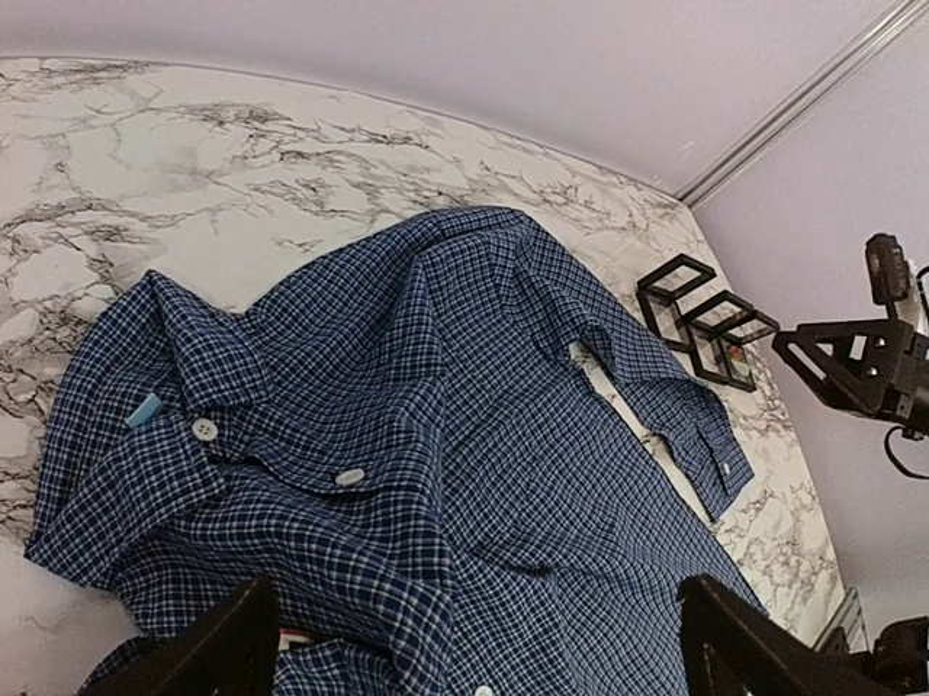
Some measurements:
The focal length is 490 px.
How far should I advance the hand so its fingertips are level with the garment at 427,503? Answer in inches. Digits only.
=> 2.8
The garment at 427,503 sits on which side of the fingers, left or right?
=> left
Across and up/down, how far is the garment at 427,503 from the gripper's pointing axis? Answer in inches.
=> left by 0.7, down by 1.3
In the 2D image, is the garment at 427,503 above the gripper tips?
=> yes
